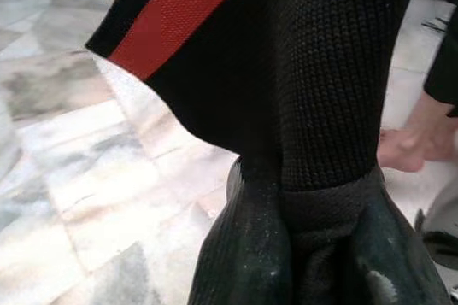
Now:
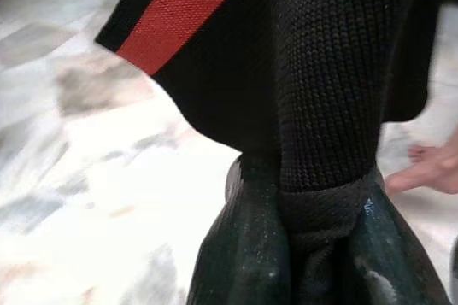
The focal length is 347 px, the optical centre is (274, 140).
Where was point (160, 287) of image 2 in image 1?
[132, 289]
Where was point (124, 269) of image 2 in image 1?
[92, 275]
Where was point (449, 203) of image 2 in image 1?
[409, 181]
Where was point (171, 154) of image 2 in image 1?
[134, 153]
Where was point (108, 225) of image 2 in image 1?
[73, 231]
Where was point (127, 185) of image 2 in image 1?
[90, 189]
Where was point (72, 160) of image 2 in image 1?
[28, 167]
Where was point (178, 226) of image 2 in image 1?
[146, 226]
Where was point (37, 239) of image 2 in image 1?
out of view
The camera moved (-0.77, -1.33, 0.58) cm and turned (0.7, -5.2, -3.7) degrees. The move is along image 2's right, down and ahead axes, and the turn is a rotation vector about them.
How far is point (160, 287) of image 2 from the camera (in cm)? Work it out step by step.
Same point in image 1: (132, 289)
Lens distortion: small
With the camera's turn undone = (132, 289) rotated by (-0.7, 5.2, 3.7) degrees = (158, 281)
Disparity in y = 281 - 287 = -6 px, too small to triangulate
Depth ~ 83.9 cm
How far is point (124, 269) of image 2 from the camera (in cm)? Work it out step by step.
Same point in image 1: (92, 275)
Lens distortion: small
With the camera's turn undone = (92, 275) rotated by (-0.7, 5.2, 3.7) degrees = (122, 263)
Disparity in y = 263 - 269 = -6 px, too small to triangulate
Depth ~ 86.7 cm
